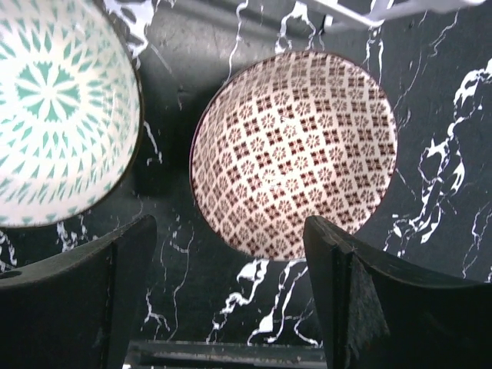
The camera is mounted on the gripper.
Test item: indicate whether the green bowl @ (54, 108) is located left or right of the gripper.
Left for the green bowl @ (54, 108).
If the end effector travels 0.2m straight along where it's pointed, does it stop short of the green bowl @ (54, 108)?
No.
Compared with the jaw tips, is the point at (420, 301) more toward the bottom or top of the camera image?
The point at (420, 301) is closer to the bottom edge than the jaw tips.
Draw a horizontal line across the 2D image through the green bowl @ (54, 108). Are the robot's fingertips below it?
Yes.
